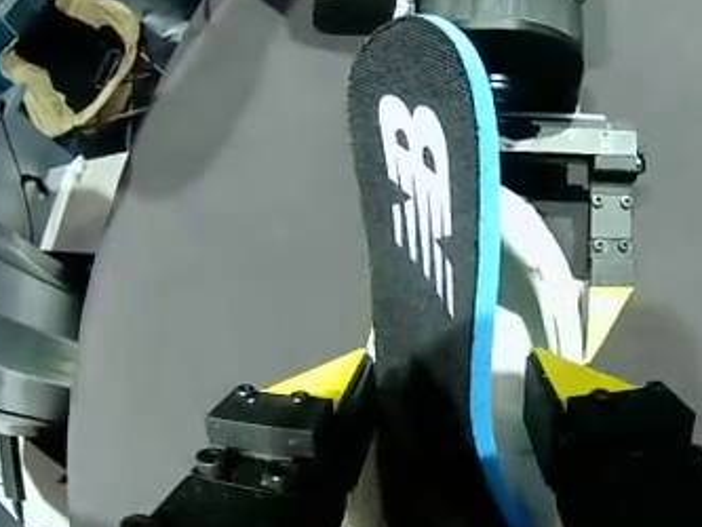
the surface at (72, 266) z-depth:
0.756 m.
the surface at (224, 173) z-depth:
0.346 m.
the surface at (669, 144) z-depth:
0.216 m.
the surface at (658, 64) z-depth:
0.234 m.
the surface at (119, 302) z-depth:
0.350 m.
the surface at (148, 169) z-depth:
0.392 m.
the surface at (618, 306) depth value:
0.168 m.
